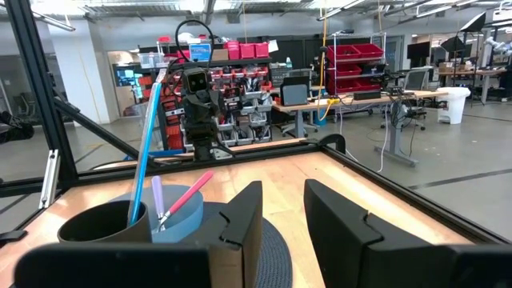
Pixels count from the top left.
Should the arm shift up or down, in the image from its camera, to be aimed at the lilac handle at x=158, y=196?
down

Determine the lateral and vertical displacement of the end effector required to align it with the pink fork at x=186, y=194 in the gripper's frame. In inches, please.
left: 5.1 inches; down: 6.9 inches

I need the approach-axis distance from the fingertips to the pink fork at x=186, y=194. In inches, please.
11.1 inches

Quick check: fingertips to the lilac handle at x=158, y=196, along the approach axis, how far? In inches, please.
11.5 inches

